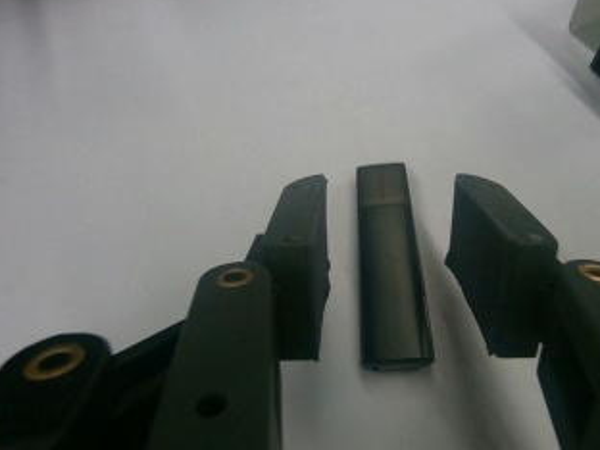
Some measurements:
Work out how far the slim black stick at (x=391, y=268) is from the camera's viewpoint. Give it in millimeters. 107
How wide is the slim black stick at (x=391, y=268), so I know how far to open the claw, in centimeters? 1.5
